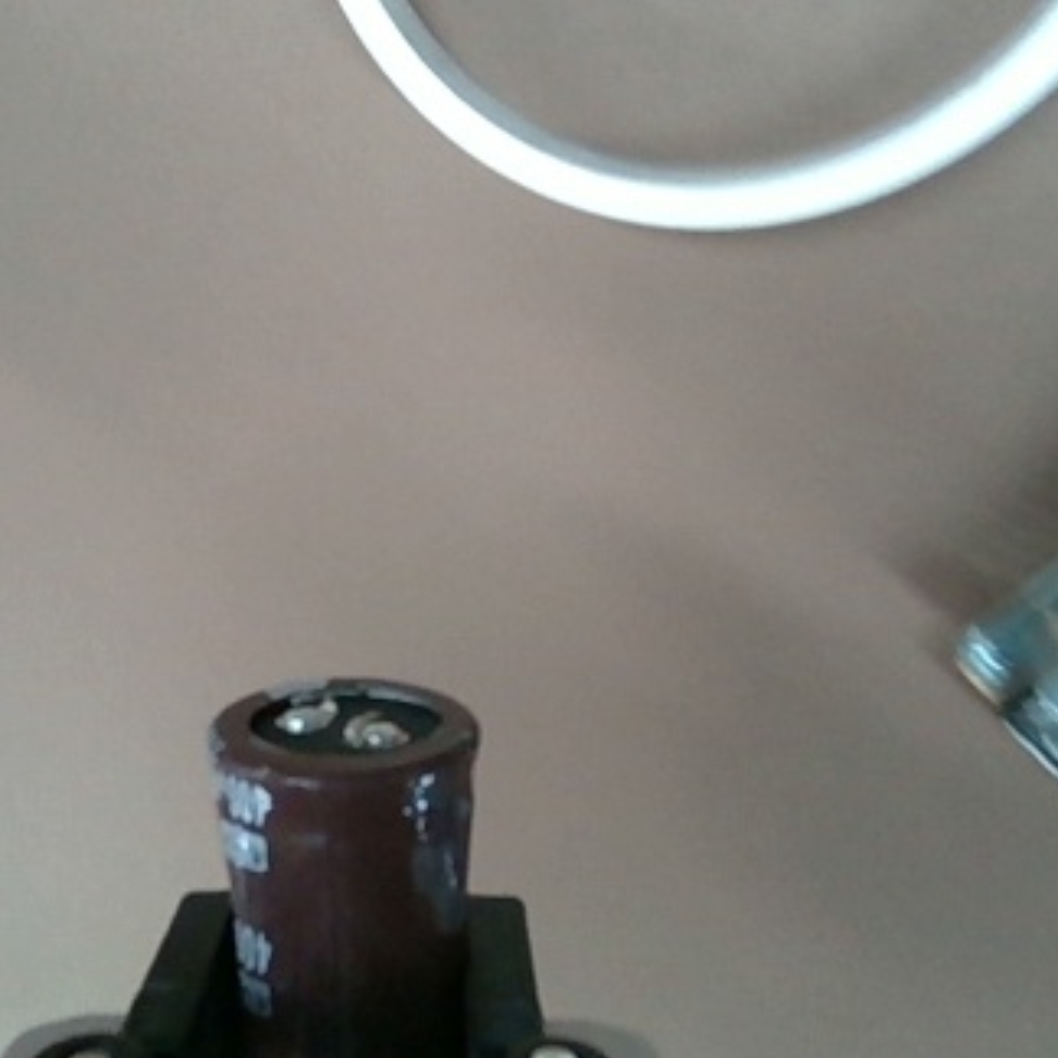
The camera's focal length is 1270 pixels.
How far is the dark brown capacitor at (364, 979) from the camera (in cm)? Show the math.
Real size ≈ 2.6 cm
Edges: (236, 979), (468, 979)
Size in pixels = 468 - 236 = 232 px
Distance = focal length · real size / size in pixels = 1270 · 2.6 / 232 = 14.2 cm
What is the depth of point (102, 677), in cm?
35.6
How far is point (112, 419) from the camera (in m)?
0.322
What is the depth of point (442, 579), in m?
0.315
